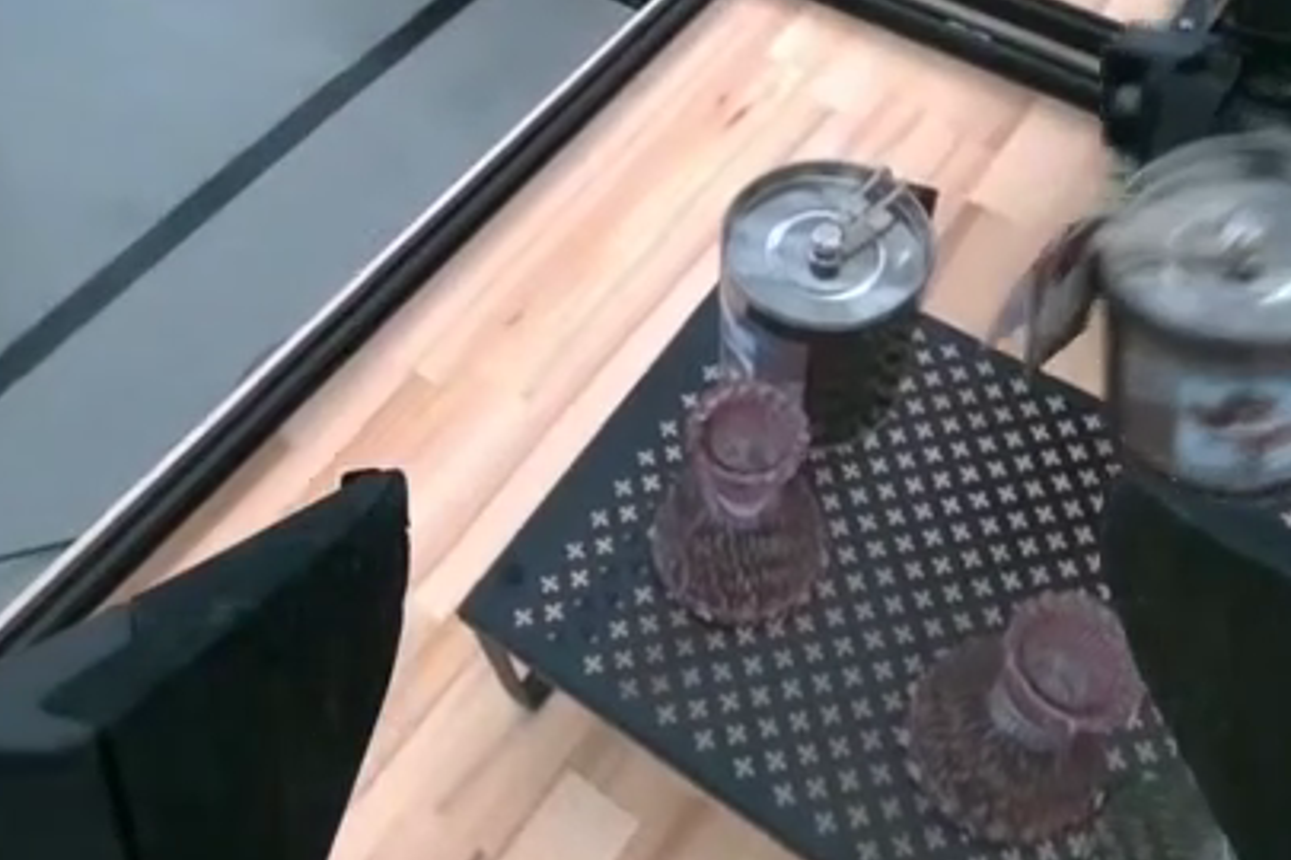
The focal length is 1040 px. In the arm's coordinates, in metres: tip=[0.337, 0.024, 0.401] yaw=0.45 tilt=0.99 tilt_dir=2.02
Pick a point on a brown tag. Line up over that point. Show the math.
Brown tag: at (1053, 294)
Where the gripper would land: below the picture
Gap right in the picture ≈ 0.110 m
Gap up in the picture ≈ 0.162 m
Picture right, in the arm's axes = (cos(yaw), sin(yaw)) = (cos(0.45), sin(0.45)) = (0.900, 0.435)
Picture up, in the arm's axes = (-sin(yaw), cos(yaw)) = (-0.435, 0.900)
Move = gap right × picture right + gap up × picture up = 0.110 × (0.900, 0.435) + 0.162 × (-0.435, 0.900) = (0.029, 0.194) m
Goal = tip + move = (0.337, 0.024) + (0.029, 0.194) = (0.366, 0.218) m
Distance to move = √(0.029² + 0.194²) = 0.196 m
Lined up before the move (within 0.02 m)? 0.196 ≥ 0.02, so no
